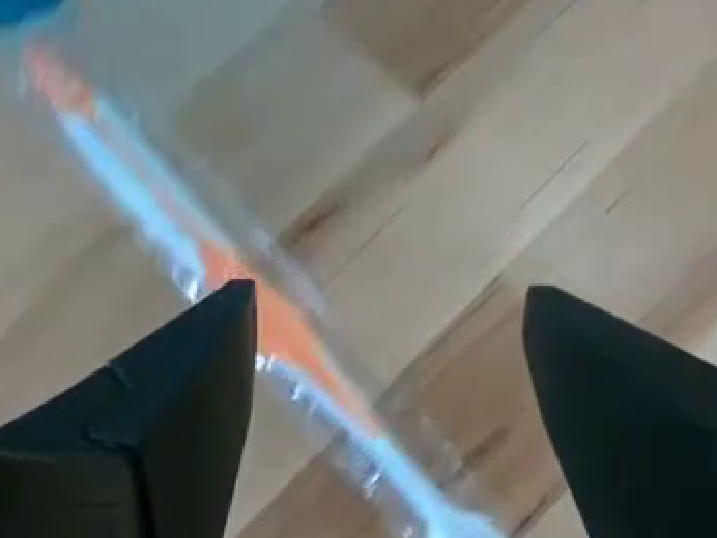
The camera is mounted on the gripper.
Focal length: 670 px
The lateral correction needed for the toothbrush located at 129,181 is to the left.
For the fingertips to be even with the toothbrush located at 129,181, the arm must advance 67 mm.
